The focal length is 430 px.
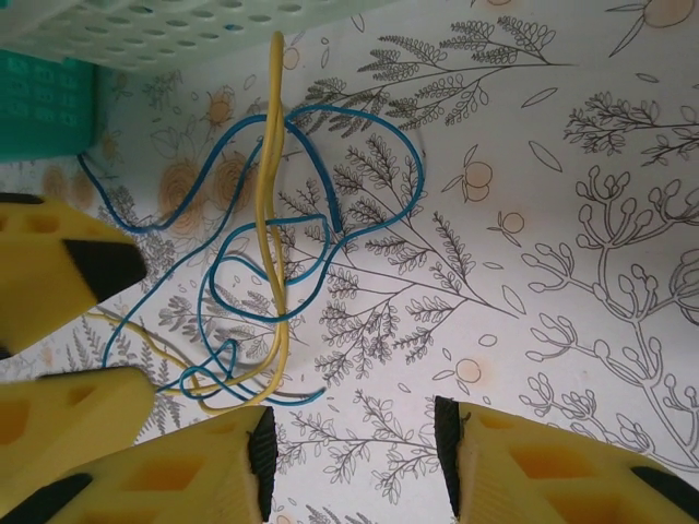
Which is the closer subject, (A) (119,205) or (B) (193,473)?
(B) (193,473)

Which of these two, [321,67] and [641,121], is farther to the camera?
[321,67]

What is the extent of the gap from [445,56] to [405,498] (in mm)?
170

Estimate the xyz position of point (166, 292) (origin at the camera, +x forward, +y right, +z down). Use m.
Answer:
(0.245, -0.107, 0.018)

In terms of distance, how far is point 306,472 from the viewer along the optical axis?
198mm

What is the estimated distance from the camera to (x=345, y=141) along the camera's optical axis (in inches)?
6.82

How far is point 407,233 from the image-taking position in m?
0.162

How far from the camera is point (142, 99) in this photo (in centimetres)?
24.4

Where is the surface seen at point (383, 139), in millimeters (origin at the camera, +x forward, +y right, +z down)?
(164, 12, -47)

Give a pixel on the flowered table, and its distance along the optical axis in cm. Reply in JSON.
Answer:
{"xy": [568, 218], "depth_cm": 13.2}

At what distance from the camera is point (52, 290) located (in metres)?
0.139

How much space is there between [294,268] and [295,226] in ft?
0.061

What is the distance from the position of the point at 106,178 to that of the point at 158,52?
4.37 inches

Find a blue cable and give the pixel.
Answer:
(419,170)

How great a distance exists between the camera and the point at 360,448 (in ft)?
0.594

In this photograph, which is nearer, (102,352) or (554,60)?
(554,60)

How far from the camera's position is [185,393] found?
242 millimetres

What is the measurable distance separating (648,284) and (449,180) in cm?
6.9

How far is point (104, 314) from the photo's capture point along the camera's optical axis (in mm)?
283
